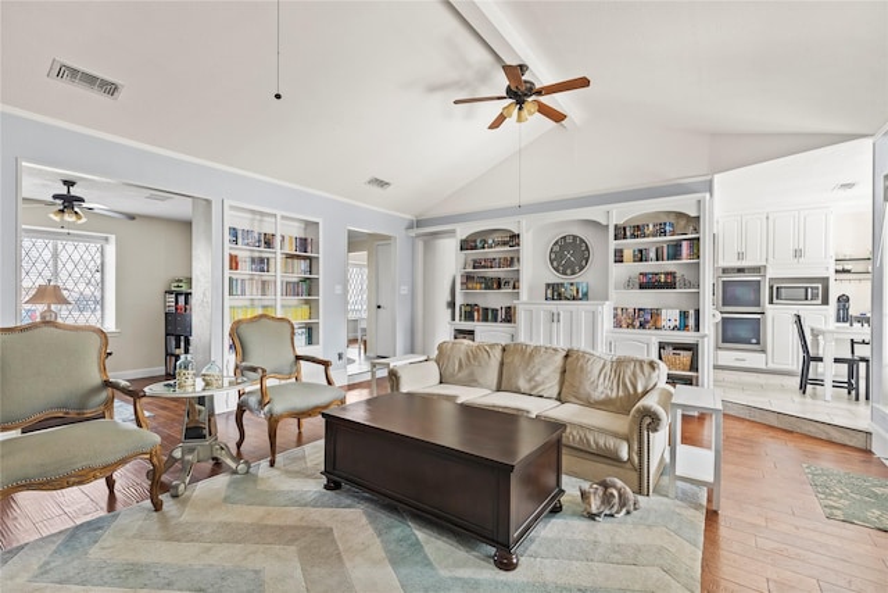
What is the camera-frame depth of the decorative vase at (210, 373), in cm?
270.7
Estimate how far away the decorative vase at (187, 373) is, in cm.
265.2
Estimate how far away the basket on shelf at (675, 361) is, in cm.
464.8
